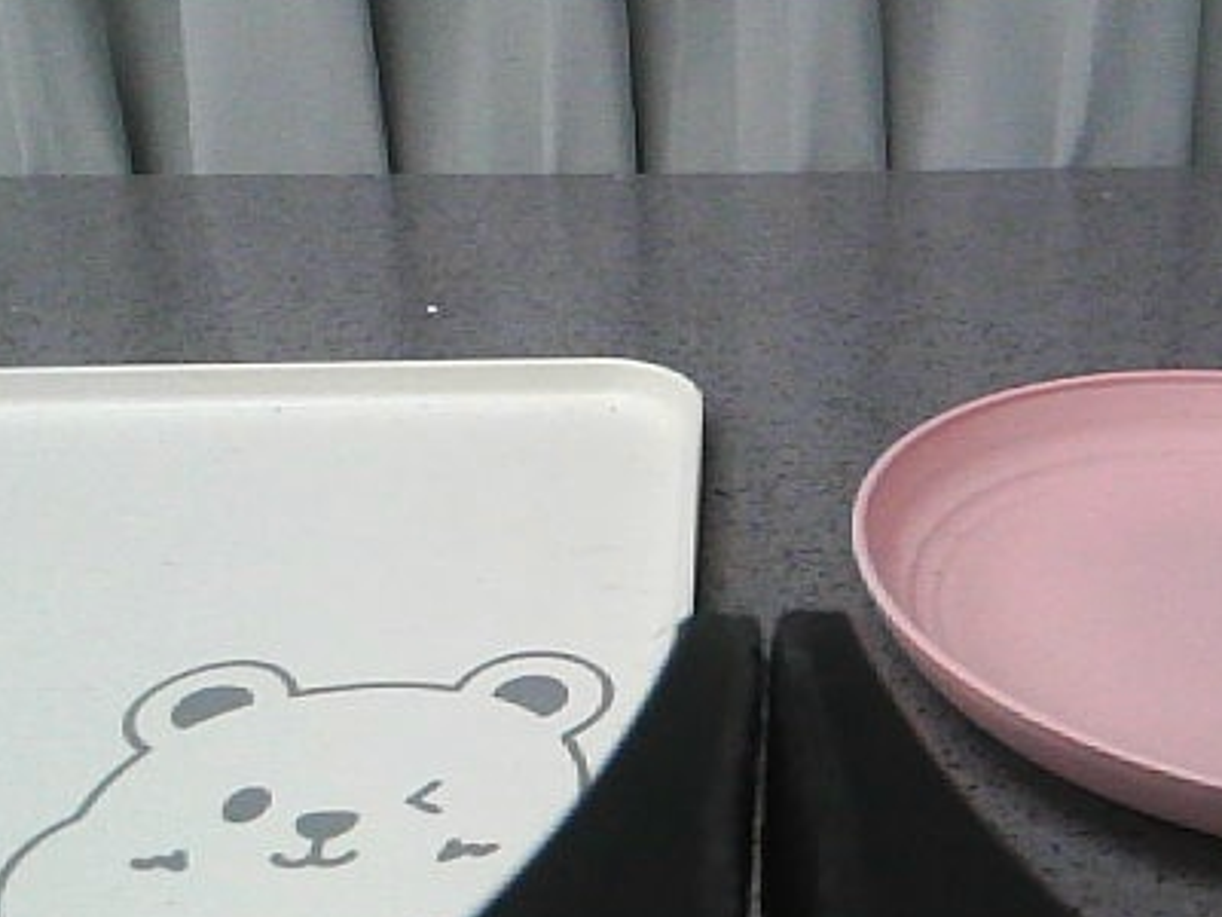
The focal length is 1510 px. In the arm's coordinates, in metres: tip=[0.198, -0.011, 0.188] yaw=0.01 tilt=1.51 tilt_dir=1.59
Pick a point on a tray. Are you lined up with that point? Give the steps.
Tray: at (209, 677)
Going straight down, the gripper lands: below the image
Offset right in the image: about -0.127 m
Offset up in the image: about 0.185 m
Image right, in the arm's axes = (cos(yaw), sin(yaw)) = (cos(0.01), sin(0.01)) = (1.000, 0.010)
Image up, in the arm's axes = (-sin(yaw), cos(yaw)) = (-0.010, 1.000)
Move = offset right * image right + offset up * image up = -0.127 * (1.000, 0.010) + 0.185 * (-0.010, 1.000) = (-0.129, 0.184) m
Goal = tip + move = (0.198, -0.011) + (-0.129, 0.184) = (0.069, 0.173) m
Distance to move = sqrt((-0.129)^2 + 0.184^2) = 0.225 m
Lined up (within 0.02 m)? 0.225 >= 0.02, so no
